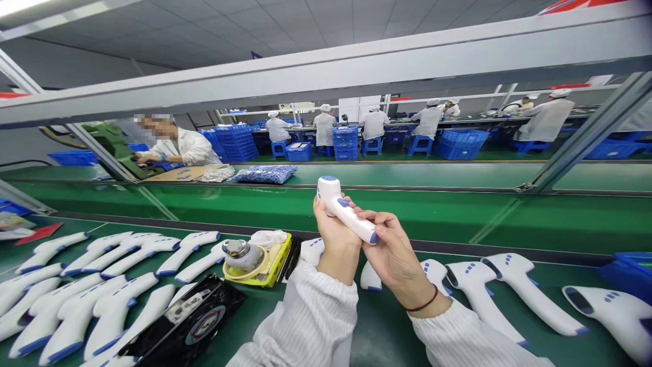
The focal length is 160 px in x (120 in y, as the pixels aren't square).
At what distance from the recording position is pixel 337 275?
0.694 feet

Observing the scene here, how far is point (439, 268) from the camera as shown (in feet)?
1.08

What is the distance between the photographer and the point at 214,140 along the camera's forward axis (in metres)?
3.91

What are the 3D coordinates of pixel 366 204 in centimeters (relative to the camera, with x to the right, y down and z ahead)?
(24.8, 13.2, 84.1)

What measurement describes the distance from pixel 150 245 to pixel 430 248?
30.80 inches

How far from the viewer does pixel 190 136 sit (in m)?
1.32

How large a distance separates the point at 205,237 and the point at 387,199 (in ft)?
2.52

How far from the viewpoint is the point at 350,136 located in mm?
3091

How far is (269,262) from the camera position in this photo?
349 mm

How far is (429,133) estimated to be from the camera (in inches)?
124.93

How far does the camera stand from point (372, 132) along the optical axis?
3.35 meters

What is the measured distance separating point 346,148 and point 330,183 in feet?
10.58

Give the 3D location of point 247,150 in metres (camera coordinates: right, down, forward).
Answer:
(-1.909, -1.213, 4.173)

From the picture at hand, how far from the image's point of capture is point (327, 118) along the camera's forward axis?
3.32 metres

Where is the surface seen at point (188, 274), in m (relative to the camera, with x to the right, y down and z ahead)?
(-0.311, 0.279, 0.373)

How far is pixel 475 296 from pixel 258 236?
0.47 meters
